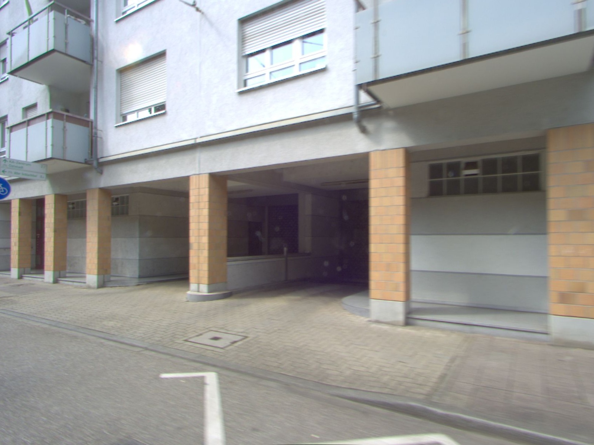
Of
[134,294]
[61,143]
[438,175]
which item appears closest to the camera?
[438,175]

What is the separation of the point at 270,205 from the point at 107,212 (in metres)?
6.32

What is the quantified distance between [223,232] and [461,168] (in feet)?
17.5

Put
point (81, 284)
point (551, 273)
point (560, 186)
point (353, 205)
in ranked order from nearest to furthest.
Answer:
point (560, 186), point (551, 273), point (81, 284), point (353, 205)

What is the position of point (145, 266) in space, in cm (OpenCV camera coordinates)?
(-492, 139, 1207)

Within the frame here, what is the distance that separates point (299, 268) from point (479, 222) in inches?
242

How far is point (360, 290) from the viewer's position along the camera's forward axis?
9344 millimetres

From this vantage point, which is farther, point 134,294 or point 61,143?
point 61,143

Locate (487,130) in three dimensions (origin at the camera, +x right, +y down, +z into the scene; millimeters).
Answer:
(2773, -1289, 5203)

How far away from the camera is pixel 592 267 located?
14.6 feet

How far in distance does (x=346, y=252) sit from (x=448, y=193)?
764 cm

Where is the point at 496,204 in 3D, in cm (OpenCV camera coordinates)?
(351, -31, 625)

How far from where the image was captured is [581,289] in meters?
4.51

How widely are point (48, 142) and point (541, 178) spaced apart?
38.6ft

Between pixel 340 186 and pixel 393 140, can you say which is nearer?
pixel 393 140

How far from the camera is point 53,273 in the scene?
1221cm

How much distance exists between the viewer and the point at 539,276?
5.86 m

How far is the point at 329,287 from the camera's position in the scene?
9.97 metres

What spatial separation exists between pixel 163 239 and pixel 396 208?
30.2ft

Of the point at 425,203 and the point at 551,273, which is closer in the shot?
the point at 551,273

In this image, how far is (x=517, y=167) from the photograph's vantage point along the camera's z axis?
20.2ft

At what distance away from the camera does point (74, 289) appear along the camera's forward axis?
34.4 ft

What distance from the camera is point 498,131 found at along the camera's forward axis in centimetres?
511
